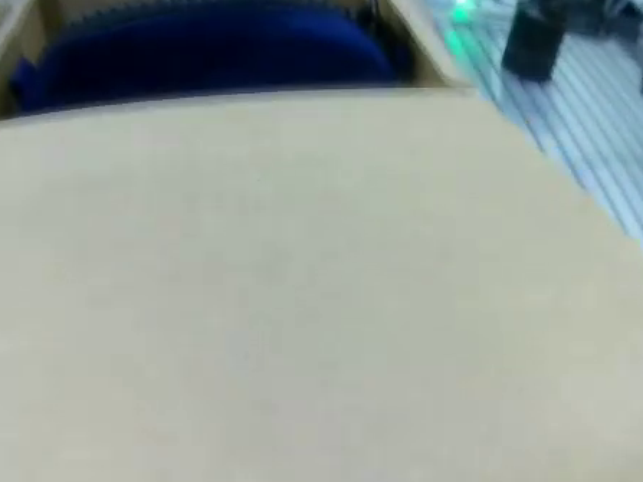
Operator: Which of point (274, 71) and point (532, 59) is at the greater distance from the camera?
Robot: point (532, 59)
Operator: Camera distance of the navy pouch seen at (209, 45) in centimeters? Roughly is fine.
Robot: 24
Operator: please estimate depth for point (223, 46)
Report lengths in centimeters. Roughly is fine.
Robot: 24
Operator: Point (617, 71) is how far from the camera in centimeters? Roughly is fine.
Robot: 75
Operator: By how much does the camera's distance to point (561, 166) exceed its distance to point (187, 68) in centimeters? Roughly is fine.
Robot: 32
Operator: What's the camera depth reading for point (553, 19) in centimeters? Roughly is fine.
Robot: 63
